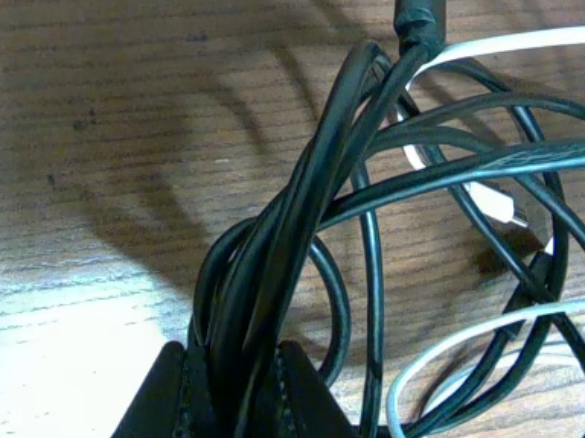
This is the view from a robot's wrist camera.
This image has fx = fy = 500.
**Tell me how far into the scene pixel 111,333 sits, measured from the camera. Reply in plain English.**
The camera is 142 mm from pixel 111,333.

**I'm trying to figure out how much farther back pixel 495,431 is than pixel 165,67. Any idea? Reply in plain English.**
Roughly 69 mm.

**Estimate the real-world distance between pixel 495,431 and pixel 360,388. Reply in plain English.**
About 67 mm, straight-line.

